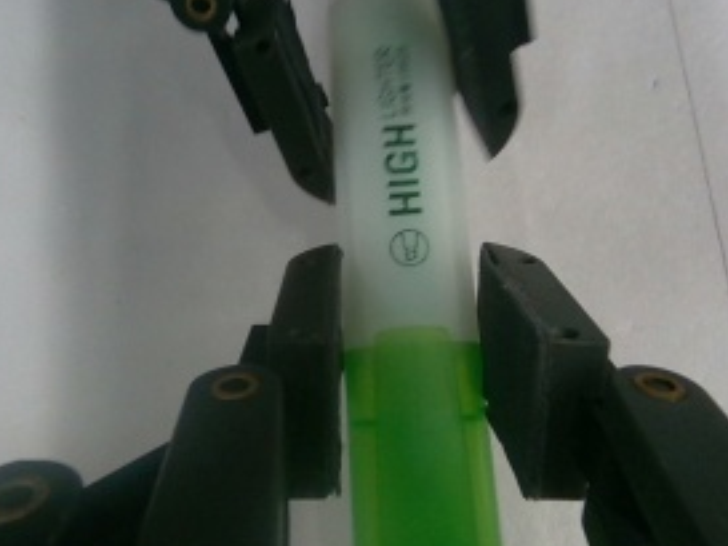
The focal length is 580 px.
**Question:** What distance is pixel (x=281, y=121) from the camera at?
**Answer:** 10.7 centimeters

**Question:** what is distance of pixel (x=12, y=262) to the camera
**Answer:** 14.3 centimeters

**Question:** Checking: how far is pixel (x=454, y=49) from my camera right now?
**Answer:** 9.1 centimeters

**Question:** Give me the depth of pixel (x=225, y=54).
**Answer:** 10.6 centimeters

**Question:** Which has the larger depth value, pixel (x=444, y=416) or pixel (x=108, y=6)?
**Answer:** Pixel (x=108, y=6)

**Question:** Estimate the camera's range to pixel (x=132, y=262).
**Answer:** 14.2 centimeters

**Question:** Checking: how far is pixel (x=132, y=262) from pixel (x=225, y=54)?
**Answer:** 6.1 centimeters

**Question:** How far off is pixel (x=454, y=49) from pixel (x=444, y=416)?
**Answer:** 5.7 centimeters

